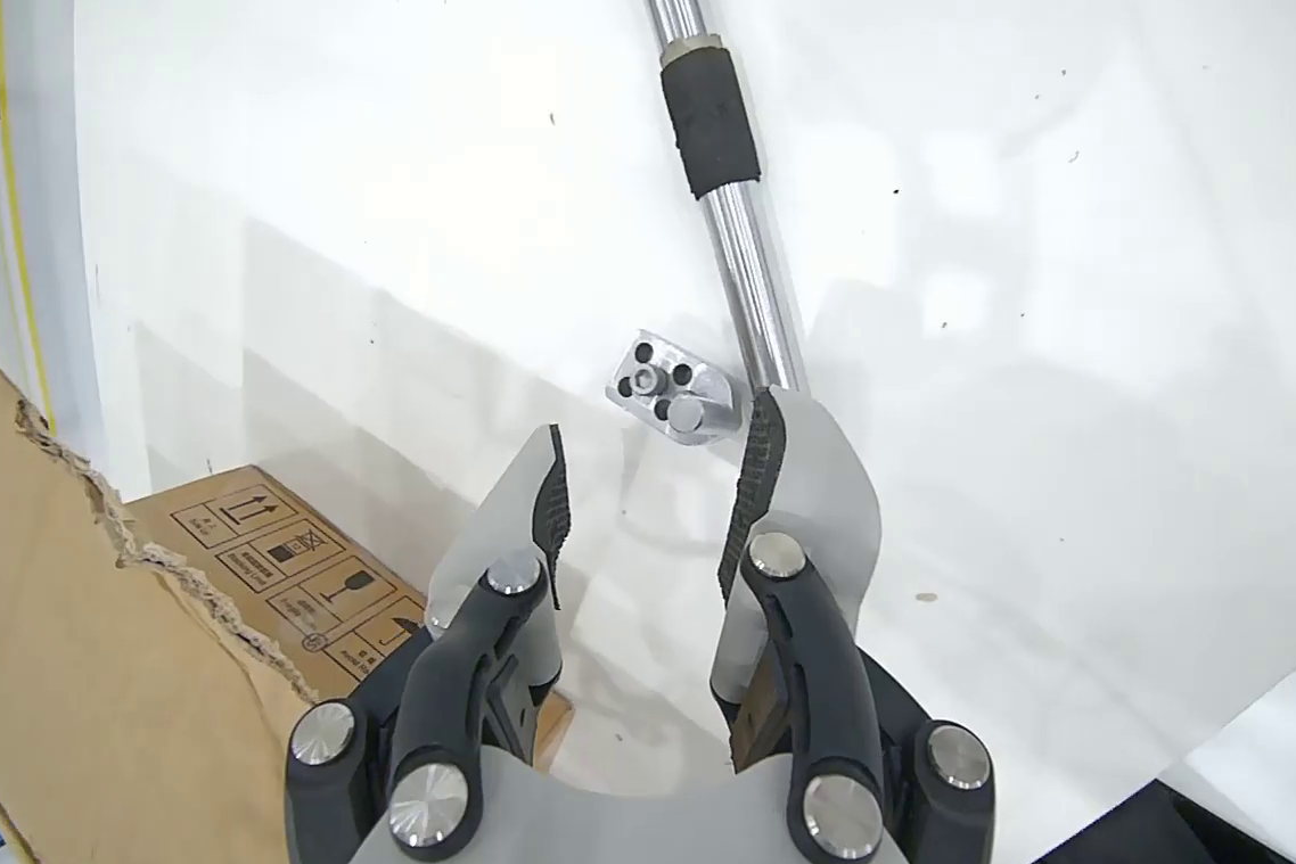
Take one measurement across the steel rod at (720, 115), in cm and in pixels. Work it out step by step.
Real span ≈ 1.9 cm
Edge pixels: (675, 128), (745, 109)
Apparent span = sqrt((745 - 675)^2 + (128 - 109)^2) = 73 px
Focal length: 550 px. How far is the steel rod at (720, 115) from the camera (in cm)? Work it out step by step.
Distance from the camera = focal length * real span / apparent span = 550 * 1.9 / 73 = 14.3 cm
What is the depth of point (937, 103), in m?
0.126
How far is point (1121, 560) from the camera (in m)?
0.136
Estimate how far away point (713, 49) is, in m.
0.131
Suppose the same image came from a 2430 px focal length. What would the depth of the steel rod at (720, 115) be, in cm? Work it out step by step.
Distance from the camera = focal length * real span / apparent span = 2430 * 1.9 / 73 = 63.2 cm
